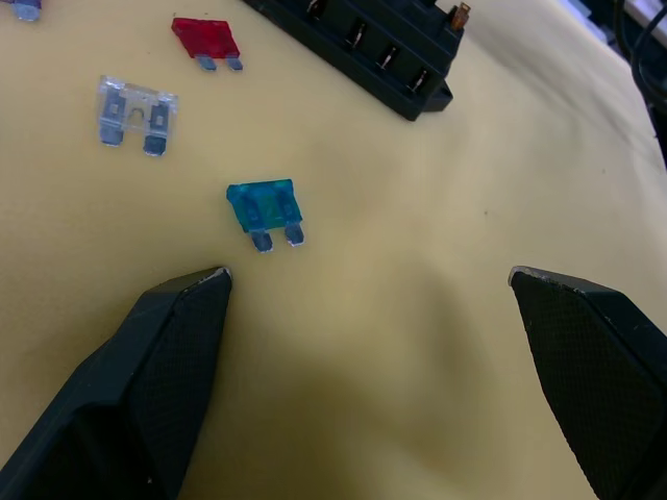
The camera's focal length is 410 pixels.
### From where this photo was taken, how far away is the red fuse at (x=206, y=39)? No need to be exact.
The depth is 5 in.

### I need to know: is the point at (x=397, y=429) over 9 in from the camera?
No

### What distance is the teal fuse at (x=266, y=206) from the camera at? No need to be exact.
Roughly 4 in from the viewpoint.

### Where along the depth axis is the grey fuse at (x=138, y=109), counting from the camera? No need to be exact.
That's 4 in.

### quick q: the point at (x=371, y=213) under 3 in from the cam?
No

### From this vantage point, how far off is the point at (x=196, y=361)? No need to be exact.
3 in.

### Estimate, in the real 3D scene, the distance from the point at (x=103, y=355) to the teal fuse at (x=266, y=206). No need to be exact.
Just about 2 in.

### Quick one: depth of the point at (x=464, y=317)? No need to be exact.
Depth: 5 in.

